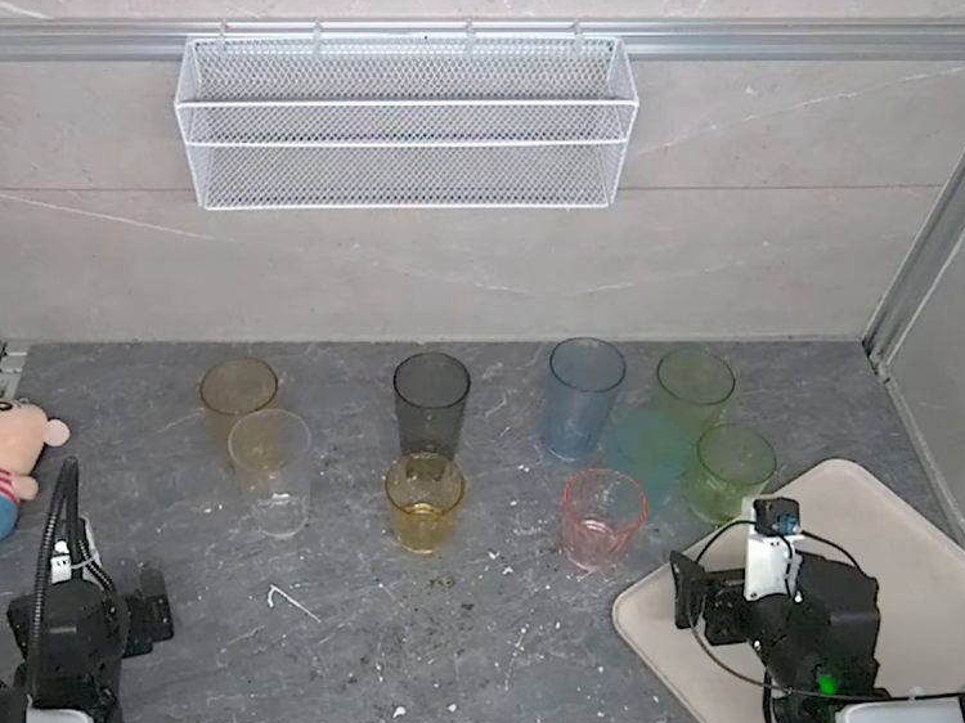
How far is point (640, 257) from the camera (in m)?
1.179
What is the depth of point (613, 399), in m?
1.041
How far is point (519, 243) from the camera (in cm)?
116.7
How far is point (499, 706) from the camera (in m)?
0.922
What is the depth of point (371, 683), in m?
0.936
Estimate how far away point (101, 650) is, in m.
0.759
